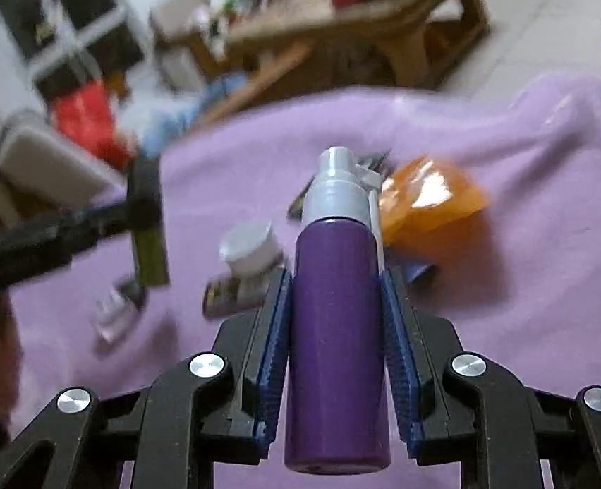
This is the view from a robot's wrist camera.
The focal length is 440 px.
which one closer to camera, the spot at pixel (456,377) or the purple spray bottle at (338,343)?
Should be the spot at pixel (456,377).
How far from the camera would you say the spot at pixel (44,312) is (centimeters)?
35.2 centimeters or so.
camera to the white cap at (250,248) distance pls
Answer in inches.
Approximately 10.0 inches.
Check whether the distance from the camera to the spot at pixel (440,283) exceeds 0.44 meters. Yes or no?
no
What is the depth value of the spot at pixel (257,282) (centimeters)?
Its depth is about 24.9 centimeters.
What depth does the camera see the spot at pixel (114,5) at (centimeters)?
Roughly 305.3 centimeters.
